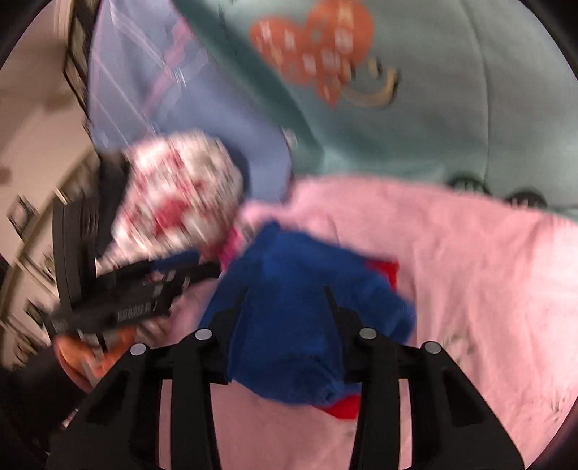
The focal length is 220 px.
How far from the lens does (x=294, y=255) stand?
0.776 ft

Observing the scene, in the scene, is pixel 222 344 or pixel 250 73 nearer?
pixel 222 344

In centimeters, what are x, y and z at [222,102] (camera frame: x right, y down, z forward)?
(-9.5, -19.6, 27.6)

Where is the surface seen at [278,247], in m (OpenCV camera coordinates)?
(-0.010, 0.014, 0.254)

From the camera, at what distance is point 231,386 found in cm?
21.9

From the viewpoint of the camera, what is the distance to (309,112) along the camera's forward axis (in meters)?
0.279

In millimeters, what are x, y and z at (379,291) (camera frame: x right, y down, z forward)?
(77, 46, 169)

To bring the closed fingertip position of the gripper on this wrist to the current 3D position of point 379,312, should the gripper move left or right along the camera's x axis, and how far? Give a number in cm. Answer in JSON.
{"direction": "right", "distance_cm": 7.1}

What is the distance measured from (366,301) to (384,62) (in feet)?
0.715

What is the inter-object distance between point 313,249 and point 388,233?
3.47 inches

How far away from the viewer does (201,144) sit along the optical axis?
0.308m

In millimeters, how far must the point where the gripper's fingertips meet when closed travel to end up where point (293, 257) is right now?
107

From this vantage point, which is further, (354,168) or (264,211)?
(264,211)

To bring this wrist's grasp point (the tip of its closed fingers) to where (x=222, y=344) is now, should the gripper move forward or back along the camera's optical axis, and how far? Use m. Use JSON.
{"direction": "back", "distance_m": 0.057}

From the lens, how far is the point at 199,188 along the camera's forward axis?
0.310 metres

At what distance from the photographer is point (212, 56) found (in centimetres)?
20.6

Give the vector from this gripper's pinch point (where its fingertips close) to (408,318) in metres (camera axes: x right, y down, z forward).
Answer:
(0.091, 0.026, 0.013)

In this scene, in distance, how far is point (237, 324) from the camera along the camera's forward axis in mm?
85

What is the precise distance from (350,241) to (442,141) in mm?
165

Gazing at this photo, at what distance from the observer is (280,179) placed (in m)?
0.304

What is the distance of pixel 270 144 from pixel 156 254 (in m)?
0.230

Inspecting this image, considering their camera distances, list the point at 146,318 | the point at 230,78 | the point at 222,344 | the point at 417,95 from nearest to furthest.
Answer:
the point at 222,344, the point at 146,318, the point at 417,95, the point at 230,78

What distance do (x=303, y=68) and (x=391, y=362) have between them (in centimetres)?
27.4

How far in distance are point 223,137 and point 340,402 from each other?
15.45 inches

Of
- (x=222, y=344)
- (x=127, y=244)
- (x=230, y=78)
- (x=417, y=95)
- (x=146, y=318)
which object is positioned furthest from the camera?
(x=127, y=244)

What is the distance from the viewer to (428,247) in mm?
198

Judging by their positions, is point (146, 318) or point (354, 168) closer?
point (146, 318)
